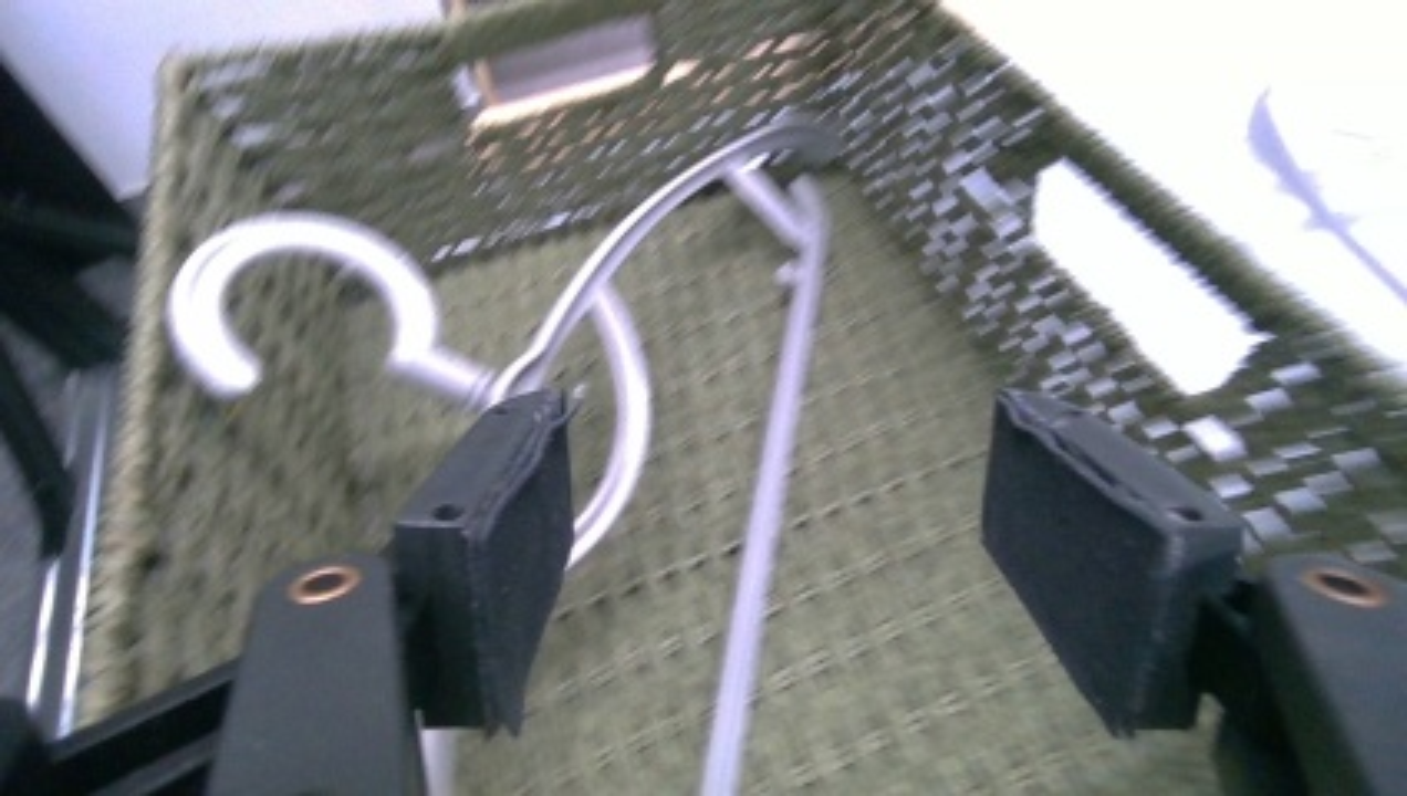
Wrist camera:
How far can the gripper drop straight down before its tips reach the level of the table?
13.8cm
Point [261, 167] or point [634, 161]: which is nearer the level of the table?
Point [634, 161]
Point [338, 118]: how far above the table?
7.8cm
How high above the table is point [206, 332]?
10.3cm
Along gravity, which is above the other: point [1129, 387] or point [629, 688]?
Point [1129, 387]
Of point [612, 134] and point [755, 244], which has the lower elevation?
Point [755, 244]
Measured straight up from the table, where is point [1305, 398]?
9.8cm
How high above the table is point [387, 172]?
5.0cm
